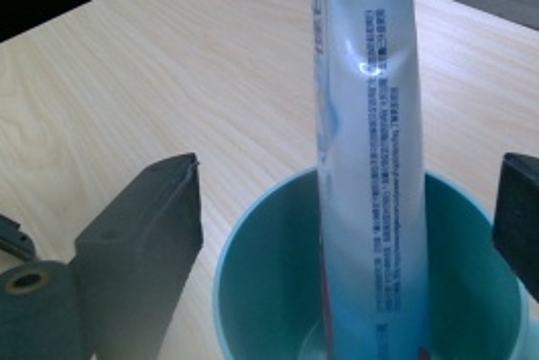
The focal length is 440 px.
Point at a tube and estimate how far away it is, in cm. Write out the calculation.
Pixel: (371, 145)
Opposite edges: (319, 156), (422, 152)
Size in the image = sqrt((422 - 319)^2 + (156 - 152)^2) = 103 px
Physical size: about 2.7 cm
Depth = focal length * physical size / size in the image = 440 * 2.7 / 103 = 11.5 cm
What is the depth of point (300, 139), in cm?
30.9
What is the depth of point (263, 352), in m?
0.163
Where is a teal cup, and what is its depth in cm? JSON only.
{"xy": [476, 316], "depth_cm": 14.8}
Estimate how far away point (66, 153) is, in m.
0.336
